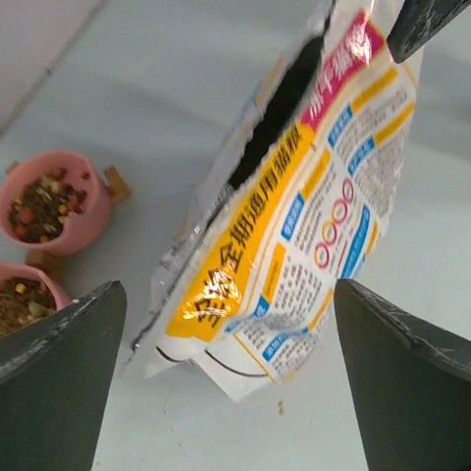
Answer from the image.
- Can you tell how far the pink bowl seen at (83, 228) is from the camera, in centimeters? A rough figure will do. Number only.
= 48
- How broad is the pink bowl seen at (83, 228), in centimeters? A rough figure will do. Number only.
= 13
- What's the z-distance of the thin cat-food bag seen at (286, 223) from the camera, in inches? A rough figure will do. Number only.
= 11
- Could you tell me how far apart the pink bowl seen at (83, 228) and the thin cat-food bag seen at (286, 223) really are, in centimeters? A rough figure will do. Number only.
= 29
